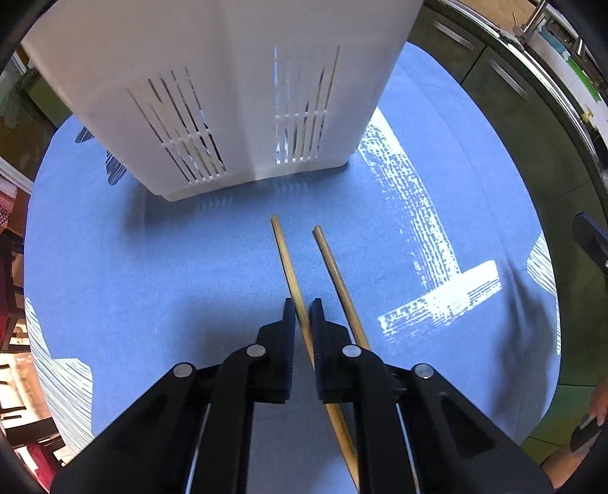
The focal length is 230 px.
[request] If I drew a straight line from the spot at column 214, row 419 to the spot at column 298, row 351, how long would it be?
A. 8.1 cm
B. 11.7 cm
[reply] A
[request] In this picture, how far from the camera is the spot at column 208, row 76?
A. 2.7 cm
B. 4.0 cm
C. 6.0 cm
D. 1.8 cm
[reply] C
[request] How far away does the spot at column 490, row 184 sit from the point where this was shot?
A. 16.7 cm
B. 25.8 cm
[reply] A
